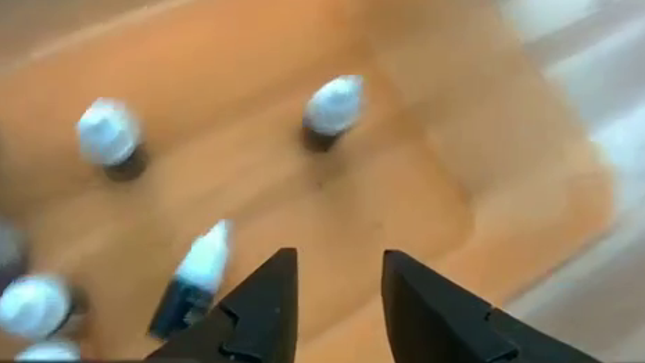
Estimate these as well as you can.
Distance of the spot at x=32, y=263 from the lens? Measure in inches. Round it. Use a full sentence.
In camera coordinates, the spot at x=32, y=263 has a depth of 7 in.

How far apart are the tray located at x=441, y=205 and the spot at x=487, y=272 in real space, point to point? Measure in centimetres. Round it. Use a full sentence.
The estimated distance from the spot at x=487, y=272 to the tray located at x=441, y=205 is 4 cm.

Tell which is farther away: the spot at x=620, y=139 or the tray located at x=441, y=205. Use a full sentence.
As for the spot at x=620, y=139 and the tray located at x=441, y=205, the farther away is the spot at x=620, y=139.

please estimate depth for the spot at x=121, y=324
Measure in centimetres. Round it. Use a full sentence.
The range from the camera to the spot at x=121, y=324 is 17 cm.

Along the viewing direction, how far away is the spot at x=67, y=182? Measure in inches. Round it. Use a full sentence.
In this image, the depth of the spot at x=67, y=182 is roughly 7 in.

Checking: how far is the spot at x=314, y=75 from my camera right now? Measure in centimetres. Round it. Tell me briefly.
The spot at x=314, y=75 is at a depth of 22 cm.

